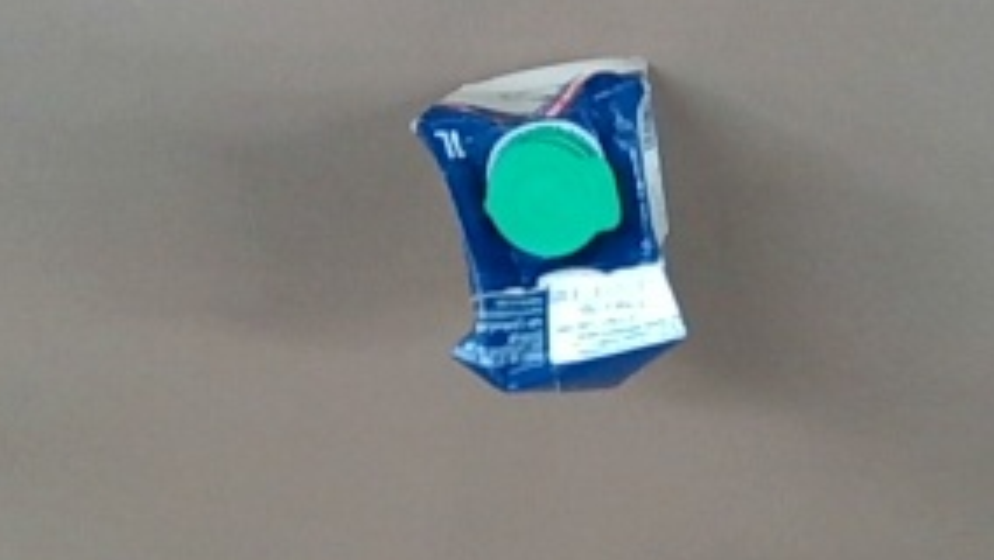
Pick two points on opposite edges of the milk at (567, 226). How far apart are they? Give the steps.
True size ≈ 5.2 cm
Edges: (463, 242), (663, 213)
Size in pixels = sqrt((663 - 463)^2 + (242 - 213)^2) = 202 px
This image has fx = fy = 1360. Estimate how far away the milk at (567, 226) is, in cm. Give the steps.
Depth = focal length * true size / size in pixels = 1360 * 5.2 / 202 = 35.0 cm
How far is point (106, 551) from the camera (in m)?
0.587
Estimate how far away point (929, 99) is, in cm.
52.0
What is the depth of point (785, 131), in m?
0.527
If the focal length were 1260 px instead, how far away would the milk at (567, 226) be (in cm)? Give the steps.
Depth = focal length * true size / size in pixels = 1260 * 5.2 / 202 = 32.4 cm
